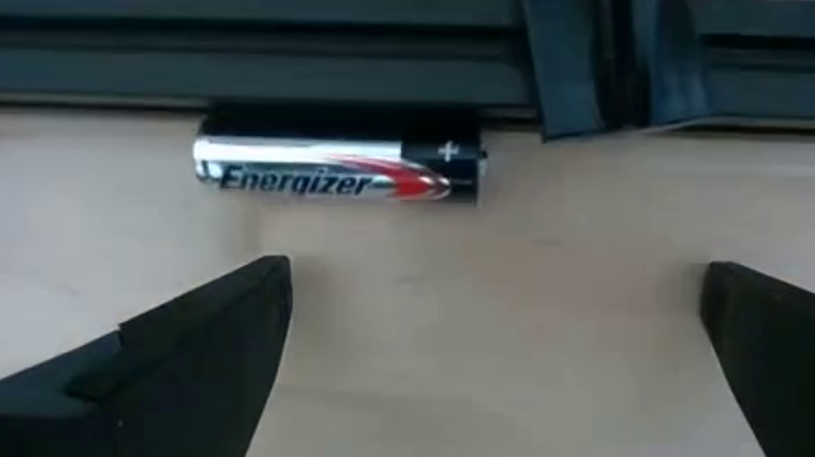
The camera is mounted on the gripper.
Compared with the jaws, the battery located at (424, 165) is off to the left.
